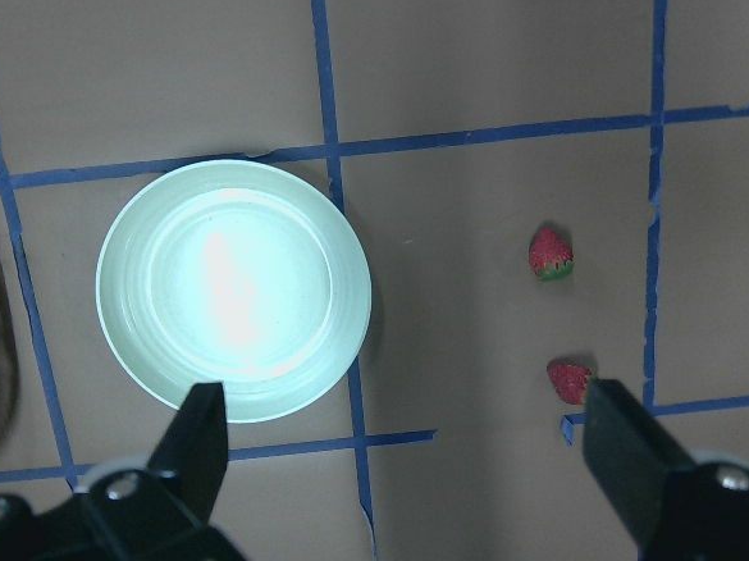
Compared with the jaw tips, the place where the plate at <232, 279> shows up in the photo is higher.
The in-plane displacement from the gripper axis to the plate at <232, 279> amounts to 11.5 centimeters left and 4.3 centimeters down.
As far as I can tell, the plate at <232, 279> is 45.1 centimeters from the camera.
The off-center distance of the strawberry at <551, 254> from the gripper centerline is 12.1 centimeters right.
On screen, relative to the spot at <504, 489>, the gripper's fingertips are higher.
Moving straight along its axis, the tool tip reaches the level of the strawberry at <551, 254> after 28.4 centimeters.
